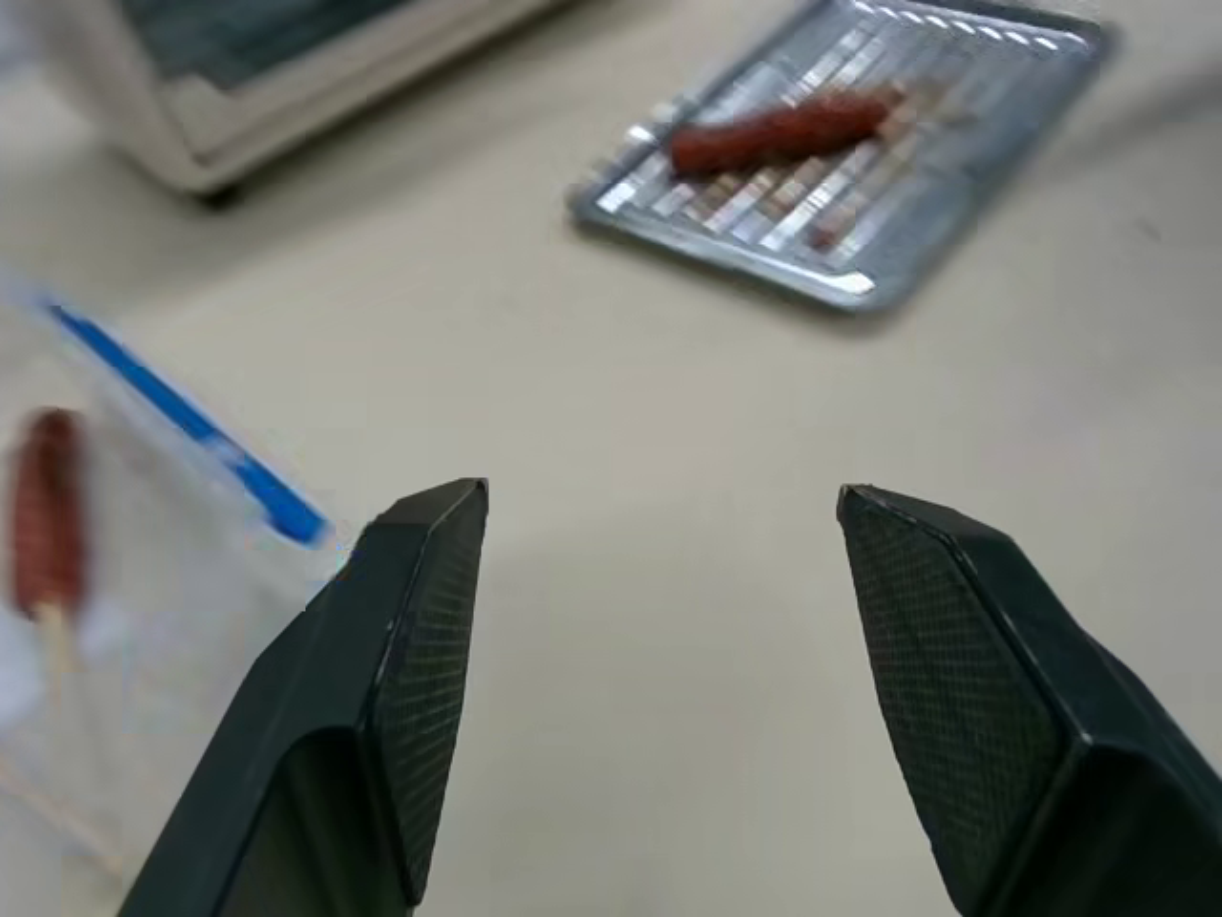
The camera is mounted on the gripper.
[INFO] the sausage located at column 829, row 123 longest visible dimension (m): 0.092
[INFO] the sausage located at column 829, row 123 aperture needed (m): 0.021
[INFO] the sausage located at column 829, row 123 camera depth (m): 0.290
